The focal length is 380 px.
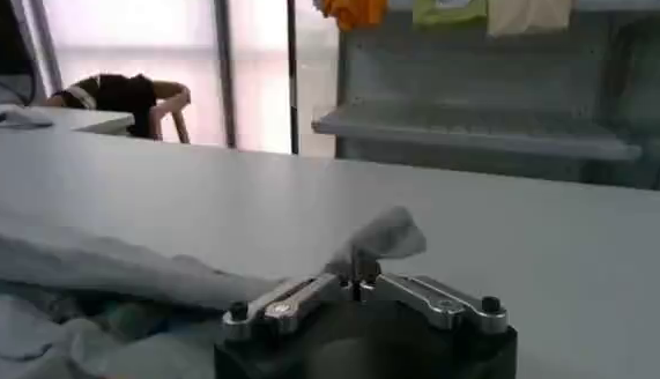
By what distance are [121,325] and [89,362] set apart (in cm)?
3.0

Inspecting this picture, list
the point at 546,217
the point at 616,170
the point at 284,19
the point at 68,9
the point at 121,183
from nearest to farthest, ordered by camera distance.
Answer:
the point at 546,217, the point at 121,183, the point at 616,170, the point at 284,19, the point at 68,9

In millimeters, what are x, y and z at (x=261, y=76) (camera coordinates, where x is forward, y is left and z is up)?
(1910, 338, 559)

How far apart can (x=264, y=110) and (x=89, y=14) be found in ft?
3.846

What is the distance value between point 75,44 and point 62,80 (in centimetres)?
27.5

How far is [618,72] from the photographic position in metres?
1.172

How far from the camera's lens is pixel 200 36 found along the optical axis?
196.8 cm

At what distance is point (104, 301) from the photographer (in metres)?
0.292

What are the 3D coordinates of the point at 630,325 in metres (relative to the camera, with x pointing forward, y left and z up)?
(0.279, -0.227, -0.103)

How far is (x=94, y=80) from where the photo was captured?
185.9cm

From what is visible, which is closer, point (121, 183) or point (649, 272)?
point (649, 272)

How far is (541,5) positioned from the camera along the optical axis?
919 mm

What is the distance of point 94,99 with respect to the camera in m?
1.826

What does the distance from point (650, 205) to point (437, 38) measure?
1044 millimetres

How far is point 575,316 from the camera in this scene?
0.289m

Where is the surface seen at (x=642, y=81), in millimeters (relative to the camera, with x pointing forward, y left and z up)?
(1108, -941, 325)

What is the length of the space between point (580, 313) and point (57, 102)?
2.050 m

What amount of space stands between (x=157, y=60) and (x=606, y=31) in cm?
206.0

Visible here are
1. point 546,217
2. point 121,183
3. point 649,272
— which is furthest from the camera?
point 121,183

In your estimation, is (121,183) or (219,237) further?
(121,183)

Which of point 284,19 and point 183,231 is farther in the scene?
point 284,19

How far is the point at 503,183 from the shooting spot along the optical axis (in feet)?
1.826

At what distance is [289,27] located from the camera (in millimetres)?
1041
